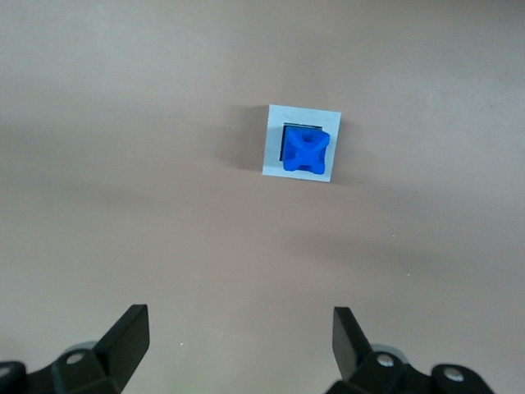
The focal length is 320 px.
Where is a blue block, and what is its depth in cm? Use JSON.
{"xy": [305, 144], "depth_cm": 34.7}
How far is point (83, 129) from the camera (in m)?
0.486
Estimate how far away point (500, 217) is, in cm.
51.3
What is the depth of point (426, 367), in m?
0.597
